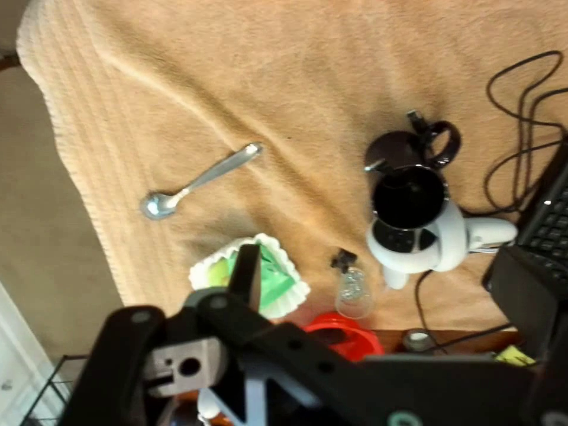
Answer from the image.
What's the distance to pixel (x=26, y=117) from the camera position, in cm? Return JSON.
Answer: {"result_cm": 145.0}
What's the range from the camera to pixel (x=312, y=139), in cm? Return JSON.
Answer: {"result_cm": 53.1}
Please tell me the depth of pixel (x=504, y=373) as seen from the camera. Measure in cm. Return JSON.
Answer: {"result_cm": 9.1}
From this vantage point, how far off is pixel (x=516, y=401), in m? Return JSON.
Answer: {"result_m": 0.083}
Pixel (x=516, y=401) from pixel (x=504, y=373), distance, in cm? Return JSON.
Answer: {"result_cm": 0.9}
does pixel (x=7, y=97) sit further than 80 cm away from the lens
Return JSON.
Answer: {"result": true}
